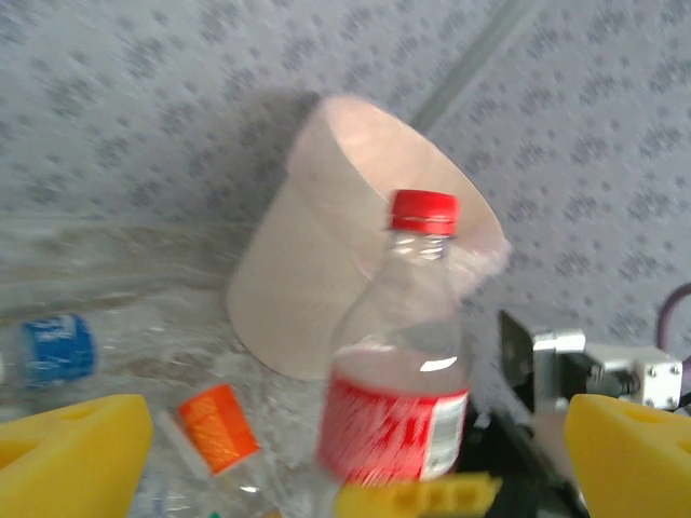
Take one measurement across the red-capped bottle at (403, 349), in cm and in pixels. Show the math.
Physical size ≈ 12.0 cm
Opposite edges: (384, 482), (427, 191)
Size in pixels = sqrt((427 - 384)^2 + (482 - 191)^2) = 294 px
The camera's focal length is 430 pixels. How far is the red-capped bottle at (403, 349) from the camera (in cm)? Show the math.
Distance = focal length * physical size / size in pixels = 430 * 12.0 / 294 = 17.6 cm
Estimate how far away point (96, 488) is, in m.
0.076
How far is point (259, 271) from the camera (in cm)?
51.2
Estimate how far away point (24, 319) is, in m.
0.424
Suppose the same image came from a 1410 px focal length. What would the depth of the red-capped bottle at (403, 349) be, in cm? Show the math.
Distance = focal length * physical size / size in pixels = 1410 * 12.0 / 294 = 57.6 cm
